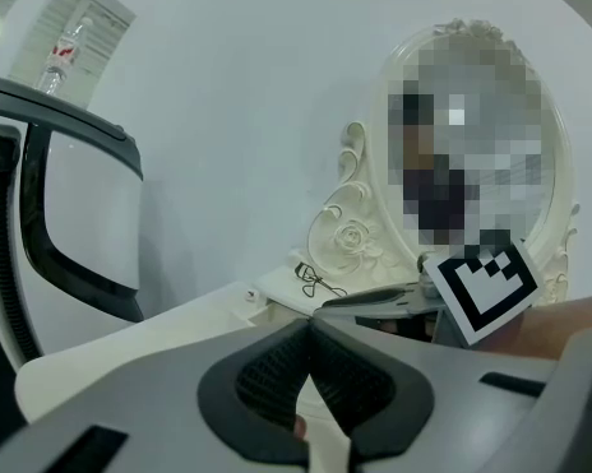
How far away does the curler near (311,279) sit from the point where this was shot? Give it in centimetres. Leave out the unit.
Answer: 33.4
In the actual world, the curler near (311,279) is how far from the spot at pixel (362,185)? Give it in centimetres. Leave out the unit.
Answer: 20.0
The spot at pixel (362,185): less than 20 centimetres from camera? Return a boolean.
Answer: False
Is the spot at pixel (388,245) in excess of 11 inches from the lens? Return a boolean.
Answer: True
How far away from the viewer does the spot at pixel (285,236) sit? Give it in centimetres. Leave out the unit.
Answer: 43.4
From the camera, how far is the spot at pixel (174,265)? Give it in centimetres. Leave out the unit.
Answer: 55.9
